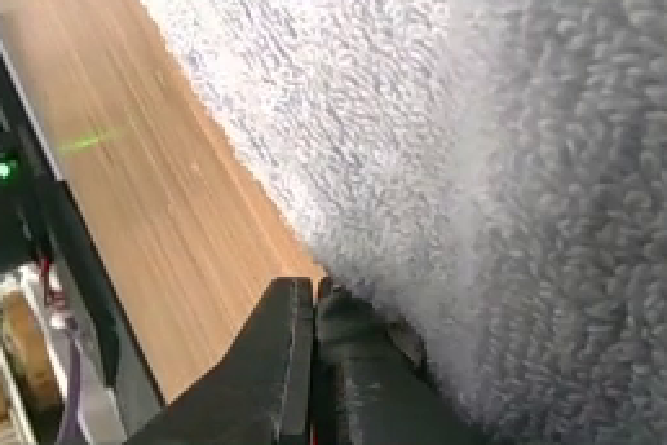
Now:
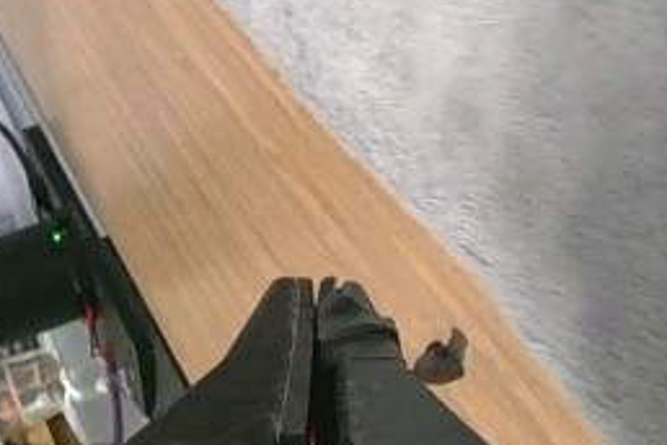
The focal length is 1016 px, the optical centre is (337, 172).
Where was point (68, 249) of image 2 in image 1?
[18, 188]
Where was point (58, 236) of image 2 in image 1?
[5, 170]
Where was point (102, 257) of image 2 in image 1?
[57, 203]
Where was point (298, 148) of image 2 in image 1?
hidden
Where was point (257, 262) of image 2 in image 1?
hidden
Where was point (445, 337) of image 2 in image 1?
out of view
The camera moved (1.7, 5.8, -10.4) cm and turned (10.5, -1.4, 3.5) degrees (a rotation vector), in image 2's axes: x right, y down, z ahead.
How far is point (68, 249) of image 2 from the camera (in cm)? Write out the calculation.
Match in image 1: (18, 188)
Lens distortion: small
With the camera's turn undone = (18, 188) rotated by (-10.5, 1.4, -3.5) degrees = (46, 395)
Parallax in y = 395 − 249 = 146 px
Pixels from centre = 395 − 172 = 223 px
Depth = (focal length × move down − pixels from centre × move ahead) / parallax = (1016 × 5.8 − 223 × (-10.4)) / 146 = (5892.8 − (-2319.2)) / 146 = 8212 / 146 = 56.2 cm
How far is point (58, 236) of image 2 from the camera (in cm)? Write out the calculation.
Match in image 1: (5, 170)
Lens distortion: small
With the camera's turn undone = (5, 170) rotated by (-10.5, 1.4, -3.5) degrees = (33, 377)
Parallax in y = 377 − 236 = 141 px
Pixels from centre = 377 − 172 = 205 px
Depth = (focal length × move down − pixels from centre × move ahead) / parallax = (1016 × 5.8 − 205 × (-10.4)) / 141 = (5892.8 − (-2132)) / 141 = 8024.8 / 141 = 56.9 cm
